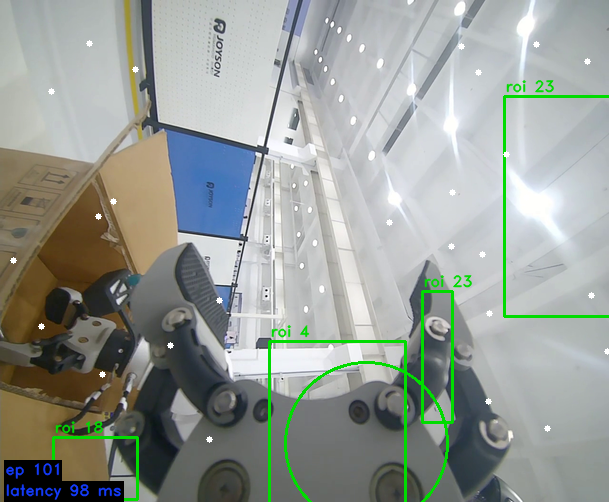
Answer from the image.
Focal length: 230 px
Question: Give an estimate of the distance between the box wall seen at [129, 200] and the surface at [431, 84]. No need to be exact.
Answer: About 624 centimetres

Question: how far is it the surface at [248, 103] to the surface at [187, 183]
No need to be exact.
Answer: About 111 centimetres

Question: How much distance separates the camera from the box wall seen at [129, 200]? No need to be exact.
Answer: About 33 centimetres

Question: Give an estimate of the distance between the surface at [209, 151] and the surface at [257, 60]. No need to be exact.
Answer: About 94 centimetres

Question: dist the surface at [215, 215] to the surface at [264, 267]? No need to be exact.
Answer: About 503 centimetres

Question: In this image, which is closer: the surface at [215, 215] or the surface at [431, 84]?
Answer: The surface at [215, 215]

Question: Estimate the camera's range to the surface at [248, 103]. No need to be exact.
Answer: About 202 centimetres

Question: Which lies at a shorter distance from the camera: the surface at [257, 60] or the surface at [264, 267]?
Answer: The surface at [257, 60]

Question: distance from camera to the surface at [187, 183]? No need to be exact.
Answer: About 251 centimetres

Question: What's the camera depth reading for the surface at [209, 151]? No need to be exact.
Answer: About 227 centimetres

